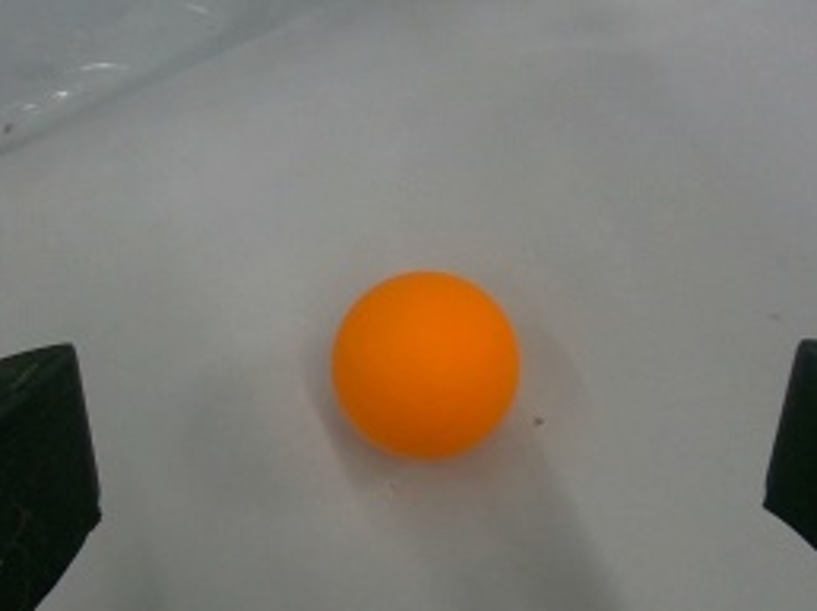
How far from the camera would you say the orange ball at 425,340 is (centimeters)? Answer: 13.4 centimeters or so.
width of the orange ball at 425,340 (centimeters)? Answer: The orange ball at 425,340: about 3.8 centimeters.
